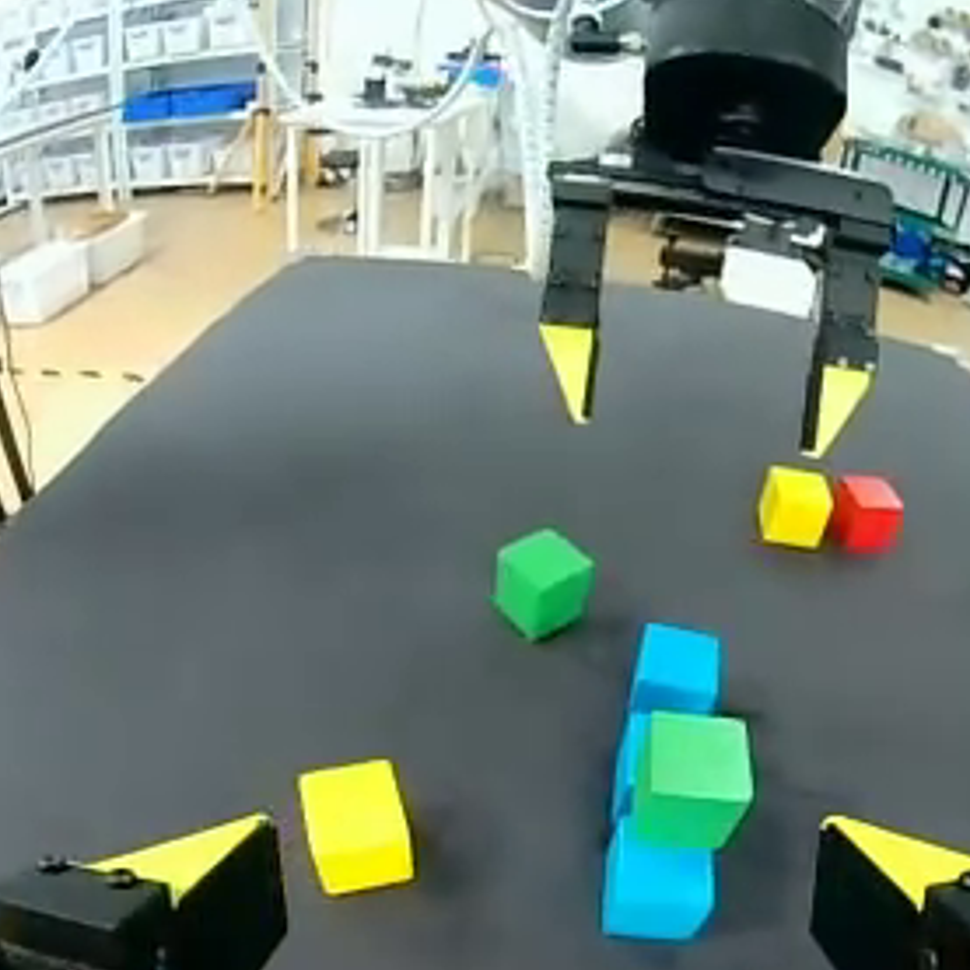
1. How far away does the green cube at x=541, y=593 sit from the point where this was shot?
Options: 300 millimetres | 555 millimetres
300 millimetres
2. How far should the jaws open to grab the green cube at x=541, y=593?
Options: 85 millimetres | 22 millimetres | 44 millimetres
44 millimetres
3. Can you tell how far the end yellow cube at x=800, y=506 is from the camera?
Options: 377 millimetres | 614 millimetres | 231 millimetres
377 millimetres
